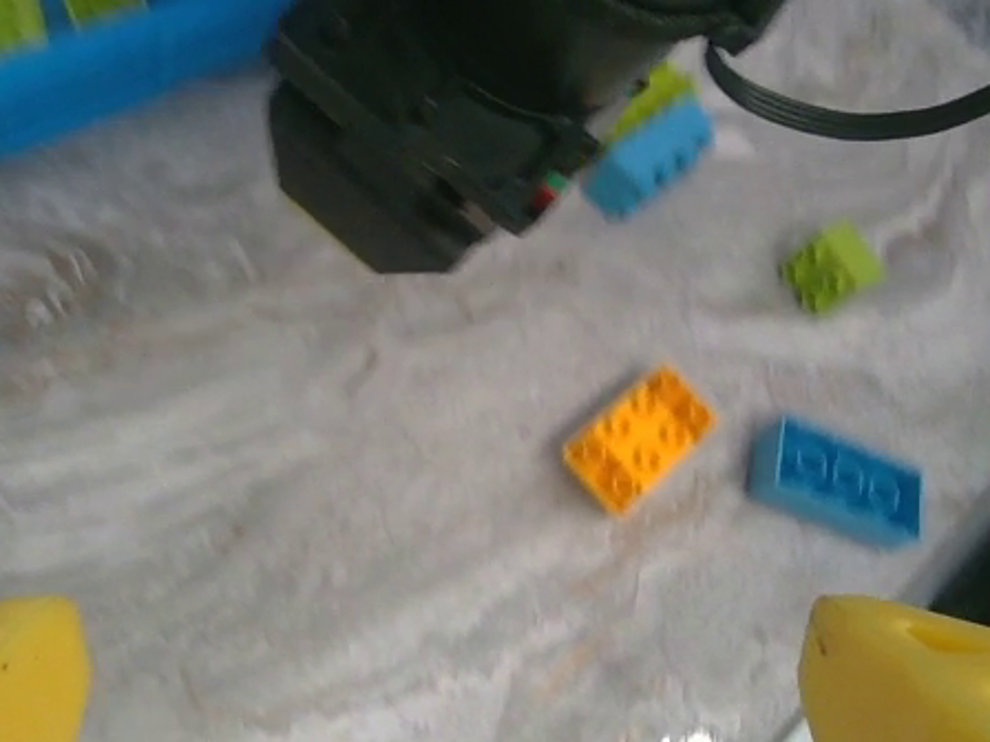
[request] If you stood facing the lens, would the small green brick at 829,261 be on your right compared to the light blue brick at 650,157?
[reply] No
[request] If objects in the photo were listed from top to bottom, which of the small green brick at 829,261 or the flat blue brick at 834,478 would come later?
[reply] The flat blue brick
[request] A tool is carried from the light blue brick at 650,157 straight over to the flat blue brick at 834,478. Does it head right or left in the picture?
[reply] Right
